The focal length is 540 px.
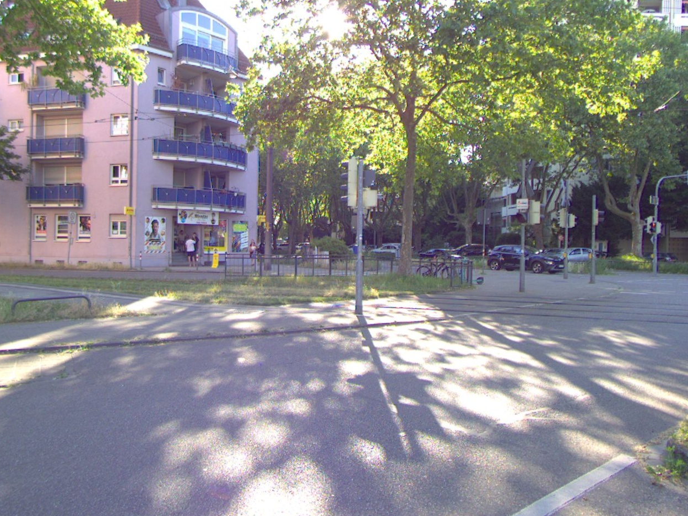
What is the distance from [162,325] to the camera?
9.61 meters

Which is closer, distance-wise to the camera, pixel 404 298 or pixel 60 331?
pixel 60 331

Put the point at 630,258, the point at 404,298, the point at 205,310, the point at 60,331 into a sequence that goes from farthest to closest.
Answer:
1. the point at 630,258
2. the point at 404,298
3. the point at 205,310
4. the point at 60,331

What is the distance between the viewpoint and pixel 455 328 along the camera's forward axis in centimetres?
1045

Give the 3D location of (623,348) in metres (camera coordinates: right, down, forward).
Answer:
(4.21, 1.32, 8.91)

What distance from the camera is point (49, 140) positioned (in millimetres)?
29257

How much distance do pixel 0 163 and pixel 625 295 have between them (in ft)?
99.8

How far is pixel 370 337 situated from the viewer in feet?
30.0

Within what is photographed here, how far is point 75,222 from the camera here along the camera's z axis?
30.0 m

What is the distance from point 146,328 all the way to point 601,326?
861 centimetres

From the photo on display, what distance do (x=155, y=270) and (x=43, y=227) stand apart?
10679mm

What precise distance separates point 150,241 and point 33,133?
9.63m

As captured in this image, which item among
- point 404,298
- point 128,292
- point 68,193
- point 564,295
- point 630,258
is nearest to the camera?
point 128,292

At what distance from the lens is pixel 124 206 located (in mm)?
28542

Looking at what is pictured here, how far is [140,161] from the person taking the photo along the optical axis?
29.5 m

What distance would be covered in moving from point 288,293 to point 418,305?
3.84 m

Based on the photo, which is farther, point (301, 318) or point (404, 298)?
point (404, 298)

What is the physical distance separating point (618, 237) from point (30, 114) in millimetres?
59083

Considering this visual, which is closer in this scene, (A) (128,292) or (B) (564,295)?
(A) (128,292)

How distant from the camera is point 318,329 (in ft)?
32.1

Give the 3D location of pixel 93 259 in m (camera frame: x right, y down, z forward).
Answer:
(-13.25, 0.10, 27.31)

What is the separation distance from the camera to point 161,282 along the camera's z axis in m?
17.9

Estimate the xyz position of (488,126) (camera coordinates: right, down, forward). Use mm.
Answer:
(5060, -4500, 19989)
